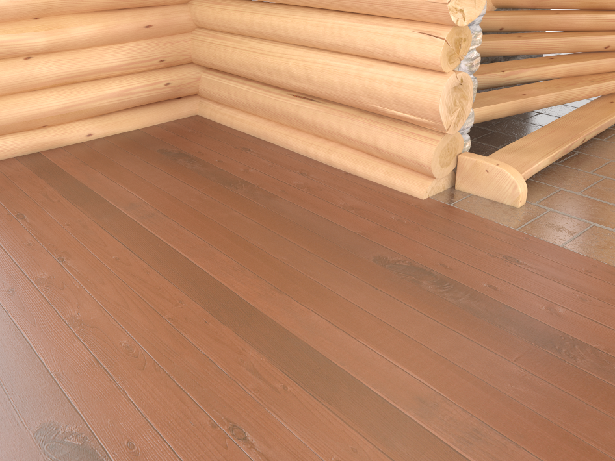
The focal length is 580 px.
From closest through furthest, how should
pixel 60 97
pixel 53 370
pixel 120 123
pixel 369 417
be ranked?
pixel 369 417
pixel 53 370
pixel 60 97
pixel 120 123

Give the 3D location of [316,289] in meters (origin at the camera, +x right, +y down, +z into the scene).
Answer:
(0.05, 0.32, 3.13)

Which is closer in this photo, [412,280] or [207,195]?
[412,280]

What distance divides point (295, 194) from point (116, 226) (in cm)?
128

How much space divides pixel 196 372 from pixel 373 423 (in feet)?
2.71

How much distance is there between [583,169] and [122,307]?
3607 mm

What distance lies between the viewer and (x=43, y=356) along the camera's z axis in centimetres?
270

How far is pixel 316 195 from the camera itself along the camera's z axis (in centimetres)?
424

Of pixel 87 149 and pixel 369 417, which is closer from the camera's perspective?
pixel 369 417

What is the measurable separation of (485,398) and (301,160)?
9.56 ft

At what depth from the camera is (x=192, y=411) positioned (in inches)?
93.1

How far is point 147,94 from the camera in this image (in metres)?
5.71

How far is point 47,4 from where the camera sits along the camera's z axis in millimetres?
4827

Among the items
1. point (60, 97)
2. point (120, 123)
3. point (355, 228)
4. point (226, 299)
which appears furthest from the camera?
point (120, 123)

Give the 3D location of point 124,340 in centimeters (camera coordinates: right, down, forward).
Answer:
(-88, 53, 279)

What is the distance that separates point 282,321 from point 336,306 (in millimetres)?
298

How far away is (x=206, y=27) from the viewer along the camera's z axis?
568 centimetres

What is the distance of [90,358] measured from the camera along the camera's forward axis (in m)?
2.68

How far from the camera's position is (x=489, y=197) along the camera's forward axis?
4.08m

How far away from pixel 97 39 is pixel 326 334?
386 cm

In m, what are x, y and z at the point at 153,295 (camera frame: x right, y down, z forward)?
(-0.84, 0.35, 3.13)

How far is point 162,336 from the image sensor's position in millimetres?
2808

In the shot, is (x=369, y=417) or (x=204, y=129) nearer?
(x=369, y=417)
